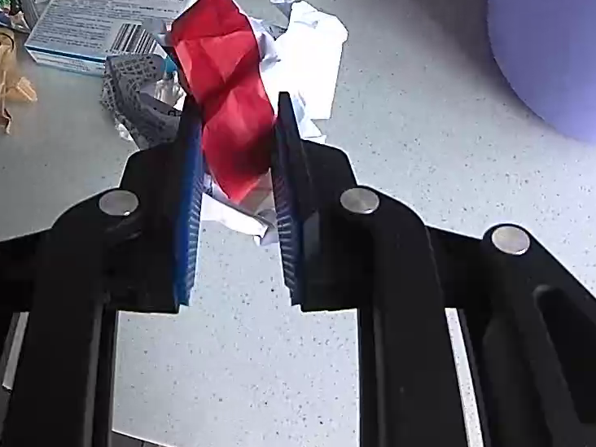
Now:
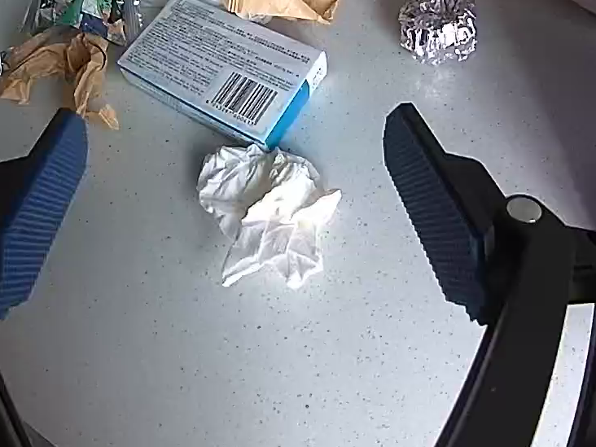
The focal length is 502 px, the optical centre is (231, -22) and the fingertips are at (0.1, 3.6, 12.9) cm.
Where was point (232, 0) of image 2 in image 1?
out of view
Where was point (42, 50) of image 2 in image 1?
out of view
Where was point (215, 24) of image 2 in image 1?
out of view
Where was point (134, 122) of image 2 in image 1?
[49, 90]
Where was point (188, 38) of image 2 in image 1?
[80, 9]
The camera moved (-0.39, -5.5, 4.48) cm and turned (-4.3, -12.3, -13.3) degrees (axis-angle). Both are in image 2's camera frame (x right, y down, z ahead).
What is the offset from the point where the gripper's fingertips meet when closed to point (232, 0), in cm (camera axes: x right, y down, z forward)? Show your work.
Match in image 1: out of view, so can't triangulate
Depth ≈ 26.2 cm
Right of the camera = (x − centre x) × depth ÷ focal length = (232 − 231) × 26.2 ÷ 502 = 0.1 cm
Down from the camera = (y − centre y) × depth ÷ focal length = (0 − (-22)) × 26.2 ÷ 502 = 1.1 cm
Offset = (right, down, depth) − fingertips = (0.1, 1.1, 26.2) − (0.1, 3.6, 12.9) = (0.0, -2.5, 13.3) cm
Between the fingers? no
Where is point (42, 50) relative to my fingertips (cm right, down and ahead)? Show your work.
Match in image 1: out of view, so can't triangulate
Depth ≈ 28.9 cm
Right of the camera ≈ -11.5 cm
Down from the camera ≈ 4.4 cm
Offset = (right, down, depth) − fingertips = (-11.5, 4.4, 28.9) − (0.1, 3.6, 12.9) = (-11.6, 0.8, 16.0) cm
Between the fingers? no
